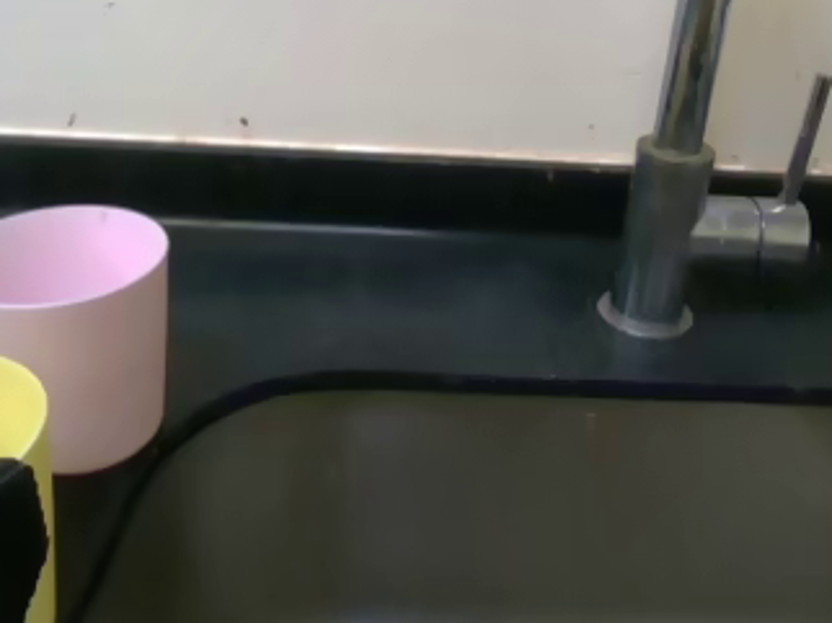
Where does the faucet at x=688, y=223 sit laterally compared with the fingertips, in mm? 109 mm right, approximately.
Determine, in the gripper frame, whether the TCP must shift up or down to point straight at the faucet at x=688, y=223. Shift down.
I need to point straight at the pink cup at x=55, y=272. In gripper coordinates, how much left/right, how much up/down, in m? It's 0.162 m left and 0.099 m down.
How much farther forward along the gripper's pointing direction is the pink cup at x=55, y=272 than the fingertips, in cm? Approximately 21.6 cm.
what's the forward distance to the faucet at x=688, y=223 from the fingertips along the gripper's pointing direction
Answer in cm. Approximately 29.1 cm.
